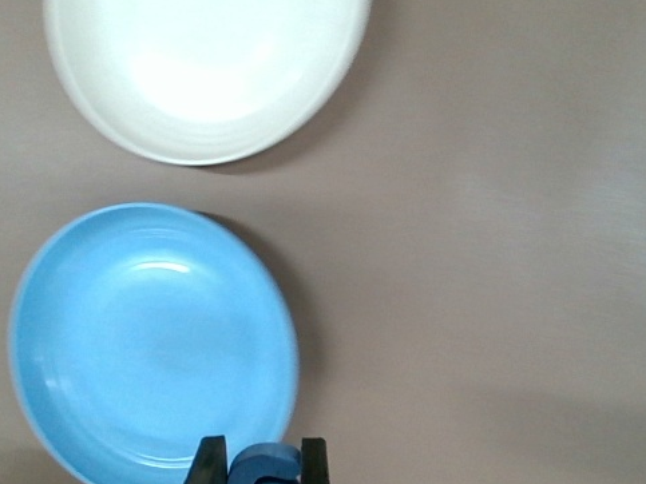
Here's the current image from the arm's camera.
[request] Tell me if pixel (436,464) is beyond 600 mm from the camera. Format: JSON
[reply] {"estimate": false}
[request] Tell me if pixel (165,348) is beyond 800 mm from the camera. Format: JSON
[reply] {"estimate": false}
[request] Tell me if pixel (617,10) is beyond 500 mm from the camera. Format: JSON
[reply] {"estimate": false}
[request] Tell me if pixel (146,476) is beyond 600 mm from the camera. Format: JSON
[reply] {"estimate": false}
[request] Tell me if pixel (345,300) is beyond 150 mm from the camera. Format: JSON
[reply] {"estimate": true}
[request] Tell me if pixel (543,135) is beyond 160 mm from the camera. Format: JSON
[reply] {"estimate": true}
